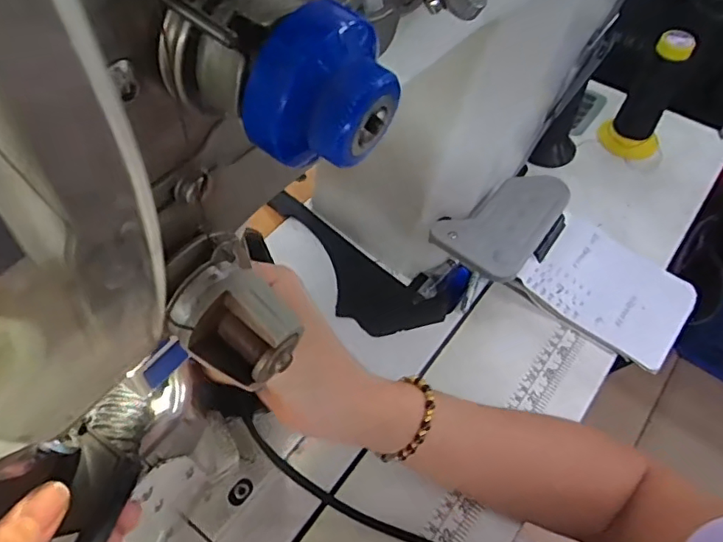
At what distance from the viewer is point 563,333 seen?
48.3cm

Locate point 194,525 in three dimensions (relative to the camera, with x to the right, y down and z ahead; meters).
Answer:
(-0.112, 0.170, 0.369)

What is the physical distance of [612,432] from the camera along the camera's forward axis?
5.321ft

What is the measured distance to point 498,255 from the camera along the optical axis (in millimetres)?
400

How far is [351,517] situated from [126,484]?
0.21m

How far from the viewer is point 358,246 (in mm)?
509

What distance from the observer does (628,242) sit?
599 mm

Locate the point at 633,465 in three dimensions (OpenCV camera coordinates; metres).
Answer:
(0.170, 0.122, 0.346)

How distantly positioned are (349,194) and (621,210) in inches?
12.51

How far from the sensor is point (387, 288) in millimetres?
494

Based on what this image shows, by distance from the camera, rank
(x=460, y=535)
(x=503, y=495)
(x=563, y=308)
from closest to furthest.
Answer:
(x=503, y=495), (x=460, y=535), (x=563, y=308)

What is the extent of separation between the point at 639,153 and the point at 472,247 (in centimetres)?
37.9

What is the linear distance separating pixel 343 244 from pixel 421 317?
0.10m

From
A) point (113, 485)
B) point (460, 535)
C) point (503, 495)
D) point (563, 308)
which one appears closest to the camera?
point (113, 485)

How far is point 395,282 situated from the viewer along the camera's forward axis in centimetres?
49.7

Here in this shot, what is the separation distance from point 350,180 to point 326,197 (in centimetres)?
4.4

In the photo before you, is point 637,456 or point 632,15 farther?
point 632,15

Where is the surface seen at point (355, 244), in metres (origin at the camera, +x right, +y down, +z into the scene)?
(-0.005, -0.025, 0.510)

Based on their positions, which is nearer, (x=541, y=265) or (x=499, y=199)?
(x=499, y=199)

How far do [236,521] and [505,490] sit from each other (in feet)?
0.59

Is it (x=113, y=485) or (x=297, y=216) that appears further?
(x=297, y=216)

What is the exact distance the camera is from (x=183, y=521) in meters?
0.37

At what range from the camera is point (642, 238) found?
58.9cm
